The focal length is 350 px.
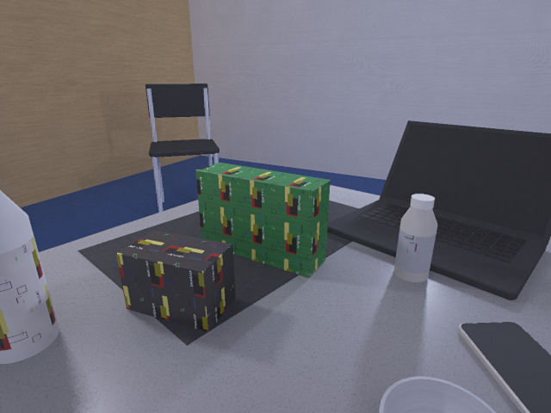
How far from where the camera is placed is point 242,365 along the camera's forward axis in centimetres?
35.9

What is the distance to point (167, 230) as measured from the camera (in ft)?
2.19

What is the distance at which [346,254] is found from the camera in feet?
1.91

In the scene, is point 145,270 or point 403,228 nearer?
point 145,270

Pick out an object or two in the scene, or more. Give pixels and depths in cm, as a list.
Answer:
- bottle [416,240]: 48.1 cm
- laptop [470,203]: 68.0 cm
- box [265,215]: 51.7 cm

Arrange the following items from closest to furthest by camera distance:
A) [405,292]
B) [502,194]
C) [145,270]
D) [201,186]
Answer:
[145,270] → [405,292] → [201,186] → [502,194]

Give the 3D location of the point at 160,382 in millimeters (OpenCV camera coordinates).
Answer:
(-113, 173, 339)

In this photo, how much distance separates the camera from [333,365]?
14.15 inches

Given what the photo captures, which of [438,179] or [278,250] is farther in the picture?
[438,179]

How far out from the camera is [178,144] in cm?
238.7

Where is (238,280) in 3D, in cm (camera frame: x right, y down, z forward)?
(-5.4, 10.8, 50.6)

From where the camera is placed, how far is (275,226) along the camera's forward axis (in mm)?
513

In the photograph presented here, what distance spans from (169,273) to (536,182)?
0.64m

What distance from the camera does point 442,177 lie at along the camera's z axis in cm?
72.6

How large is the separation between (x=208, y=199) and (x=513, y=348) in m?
0.45

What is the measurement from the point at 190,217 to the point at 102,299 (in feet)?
0.95

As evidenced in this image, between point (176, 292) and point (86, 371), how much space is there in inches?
4.49

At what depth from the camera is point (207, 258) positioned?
0.40 metres
